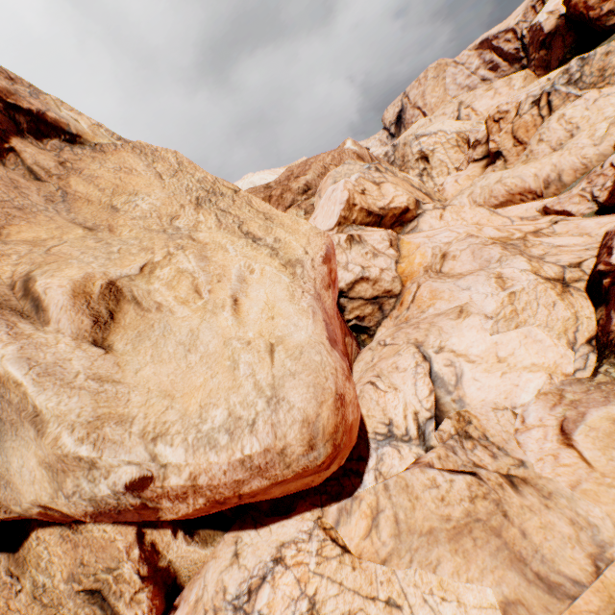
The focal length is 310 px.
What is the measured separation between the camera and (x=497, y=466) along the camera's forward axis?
7.62m

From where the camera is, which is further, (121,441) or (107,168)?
(107,168)

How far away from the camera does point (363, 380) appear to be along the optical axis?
10094mm

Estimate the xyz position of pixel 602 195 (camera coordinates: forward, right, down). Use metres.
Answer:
(12.29, 11.81, -4.47)

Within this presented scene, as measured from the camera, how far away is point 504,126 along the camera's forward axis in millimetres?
32875

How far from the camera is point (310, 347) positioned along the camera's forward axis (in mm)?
5727

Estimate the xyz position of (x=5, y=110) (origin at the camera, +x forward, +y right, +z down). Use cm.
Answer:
(1048, -1030, -670)

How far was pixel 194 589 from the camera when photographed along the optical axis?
22.3ft

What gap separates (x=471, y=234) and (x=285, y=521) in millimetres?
11918

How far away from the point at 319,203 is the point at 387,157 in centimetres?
4186

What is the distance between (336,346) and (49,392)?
4830 millimetres

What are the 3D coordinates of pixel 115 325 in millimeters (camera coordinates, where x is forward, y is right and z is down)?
(5859, -3653, 339)

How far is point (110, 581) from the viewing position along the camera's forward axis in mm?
6500

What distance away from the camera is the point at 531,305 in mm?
9438

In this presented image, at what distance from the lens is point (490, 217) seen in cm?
1537

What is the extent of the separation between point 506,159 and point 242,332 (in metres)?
37.6

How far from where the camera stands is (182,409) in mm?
4645

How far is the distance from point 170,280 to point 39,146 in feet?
31.7

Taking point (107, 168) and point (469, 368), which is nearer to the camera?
point (469, 368)

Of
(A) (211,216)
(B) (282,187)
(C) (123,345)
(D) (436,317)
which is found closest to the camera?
(C) (123,345)

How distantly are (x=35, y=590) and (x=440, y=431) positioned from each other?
33.4ft

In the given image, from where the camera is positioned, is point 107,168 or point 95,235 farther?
point 107,168

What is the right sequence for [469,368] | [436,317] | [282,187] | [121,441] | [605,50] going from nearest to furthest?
[121,441]
[469,368]
[436,317]
[282,187]
[605,50]
